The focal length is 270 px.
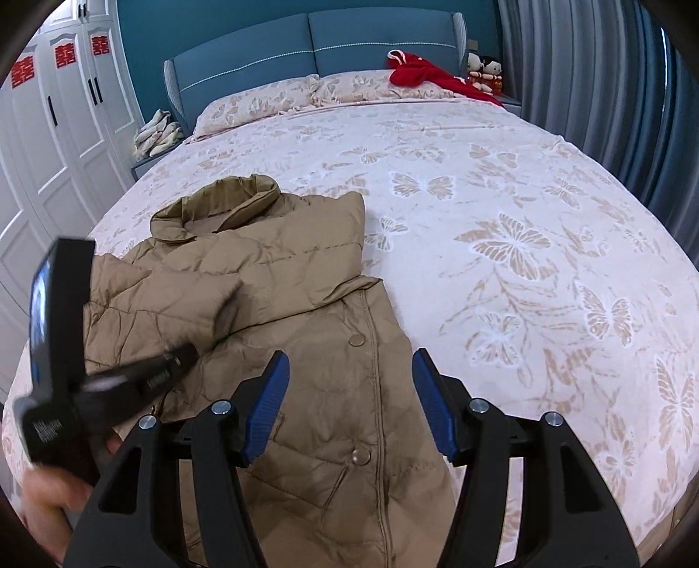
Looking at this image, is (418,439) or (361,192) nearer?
(418,439)

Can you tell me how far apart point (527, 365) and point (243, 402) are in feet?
0.767

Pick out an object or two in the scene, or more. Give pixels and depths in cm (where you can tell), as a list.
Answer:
- red garment (419, 74): 97.9 cm
- pillows (271, 102): 104.0 cm
- bed (502, 209): 36.8 cm
- blue headboard (315, 44)

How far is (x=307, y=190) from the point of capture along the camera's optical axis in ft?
1.527

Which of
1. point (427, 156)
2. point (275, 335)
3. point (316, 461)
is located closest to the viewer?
point (316, 461)

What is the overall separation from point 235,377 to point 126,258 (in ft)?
1.274

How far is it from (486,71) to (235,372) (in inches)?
83.74

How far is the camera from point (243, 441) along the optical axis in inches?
2.48

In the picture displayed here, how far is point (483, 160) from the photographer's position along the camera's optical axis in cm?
50.4

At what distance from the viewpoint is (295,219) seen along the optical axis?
1.049 feet

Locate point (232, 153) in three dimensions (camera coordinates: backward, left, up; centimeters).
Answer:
(-74.9, 38.4, 42.9)

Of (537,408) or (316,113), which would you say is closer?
(537,408)

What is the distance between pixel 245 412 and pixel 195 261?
0.281 meters

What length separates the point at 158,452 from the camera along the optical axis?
5.0 centimetres

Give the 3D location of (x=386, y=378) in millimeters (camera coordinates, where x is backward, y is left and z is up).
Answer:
(-190, -28, -70)

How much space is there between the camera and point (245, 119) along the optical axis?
1059 mm

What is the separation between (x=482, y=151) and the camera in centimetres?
54.3

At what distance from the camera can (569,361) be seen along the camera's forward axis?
0.621 feet
